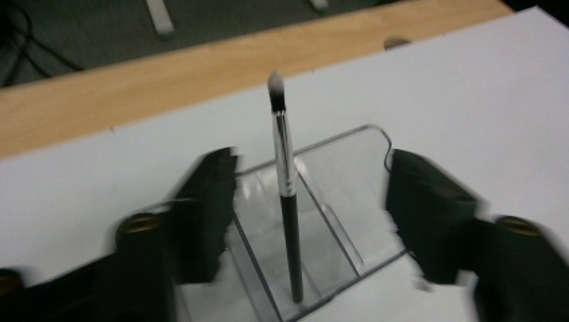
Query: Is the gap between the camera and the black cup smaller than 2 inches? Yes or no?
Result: Not in view
